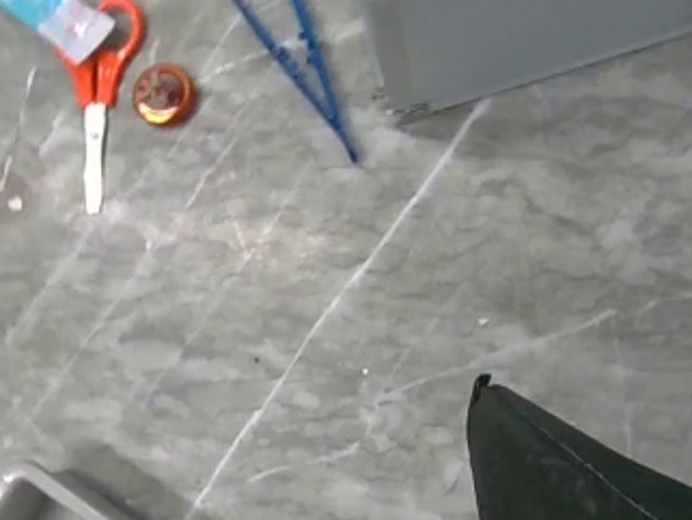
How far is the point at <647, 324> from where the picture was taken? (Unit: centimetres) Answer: Roughly 32.0 centimetres from the viewpoint.
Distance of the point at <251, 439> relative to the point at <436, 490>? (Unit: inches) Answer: About 2.9 inches apart.
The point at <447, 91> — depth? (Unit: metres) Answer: Its depth is about 0.319 metres.
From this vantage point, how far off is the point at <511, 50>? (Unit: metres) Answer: Its depth is about 0.297 metres.
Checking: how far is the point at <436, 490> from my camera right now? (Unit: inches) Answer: 12.6 inches.
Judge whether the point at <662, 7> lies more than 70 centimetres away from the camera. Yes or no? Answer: no
